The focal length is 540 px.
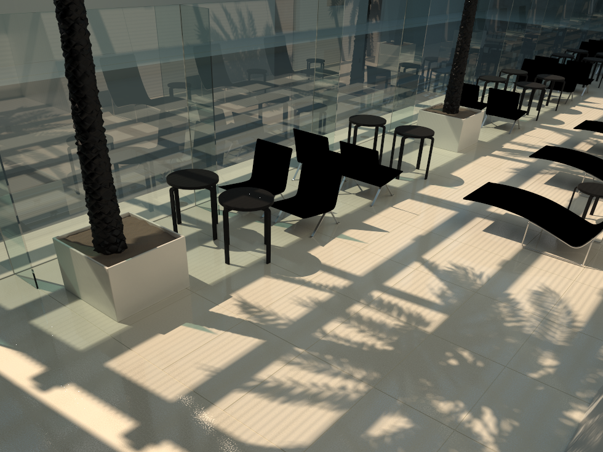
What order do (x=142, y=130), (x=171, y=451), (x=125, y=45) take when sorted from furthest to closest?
(x=142, y=130) > (x=125, y=45) > (x=171, y=451)

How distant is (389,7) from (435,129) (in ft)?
7.88

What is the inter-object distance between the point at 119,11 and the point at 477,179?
20.9ft

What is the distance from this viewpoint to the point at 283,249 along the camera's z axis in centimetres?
721

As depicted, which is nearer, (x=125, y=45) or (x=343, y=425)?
(x=343, y=425)

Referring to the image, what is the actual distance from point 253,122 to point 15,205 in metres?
3.93

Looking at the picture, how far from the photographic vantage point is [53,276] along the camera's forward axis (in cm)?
636

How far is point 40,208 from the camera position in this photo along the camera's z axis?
21.1 ft

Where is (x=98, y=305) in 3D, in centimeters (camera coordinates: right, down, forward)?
(-218, 84, 570)

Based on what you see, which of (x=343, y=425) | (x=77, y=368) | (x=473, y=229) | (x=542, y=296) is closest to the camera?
(x=343, y=425)

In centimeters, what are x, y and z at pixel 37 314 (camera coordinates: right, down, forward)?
(-282, 93, 564)

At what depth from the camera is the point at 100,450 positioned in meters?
3.98

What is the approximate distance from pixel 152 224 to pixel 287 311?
187 centimetres

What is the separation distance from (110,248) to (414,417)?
11.4ft

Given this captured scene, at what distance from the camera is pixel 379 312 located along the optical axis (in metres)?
5.94

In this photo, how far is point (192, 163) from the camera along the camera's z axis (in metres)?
8.13

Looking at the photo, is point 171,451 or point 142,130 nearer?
point 171,451

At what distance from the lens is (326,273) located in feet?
21.9

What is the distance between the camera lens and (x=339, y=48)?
368 inches

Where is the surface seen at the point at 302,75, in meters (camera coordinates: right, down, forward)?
(0.01, -2.44, 9.57)

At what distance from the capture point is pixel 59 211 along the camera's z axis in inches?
262

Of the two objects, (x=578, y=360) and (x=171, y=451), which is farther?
(x=578, y=360)

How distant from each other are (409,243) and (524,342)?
7.85ft
